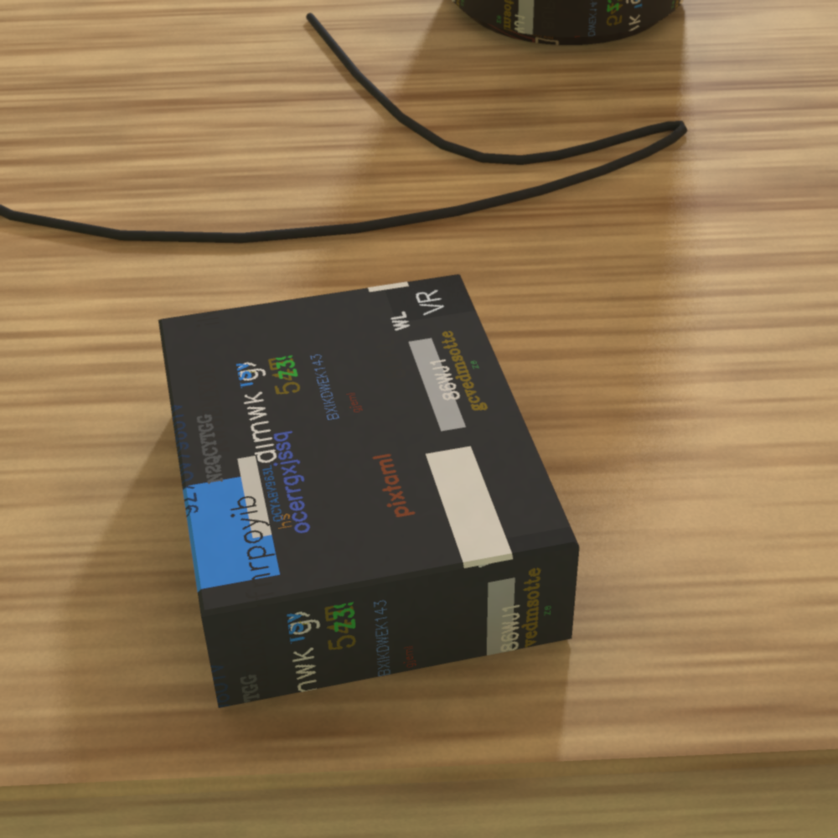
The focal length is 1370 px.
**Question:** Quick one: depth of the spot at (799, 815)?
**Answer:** 10.7 inches

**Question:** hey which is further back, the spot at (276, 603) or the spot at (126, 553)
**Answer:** the spot at (126, 553)

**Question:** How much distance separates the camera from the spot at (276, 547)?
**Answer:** 10.4 inches

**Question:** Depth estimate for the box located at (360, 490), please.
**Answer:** 10.8 inches

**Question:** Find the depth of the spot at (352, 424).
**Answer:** 11.4 inches

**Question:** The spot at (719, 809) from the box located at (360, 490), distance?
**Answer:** 3.7 inches

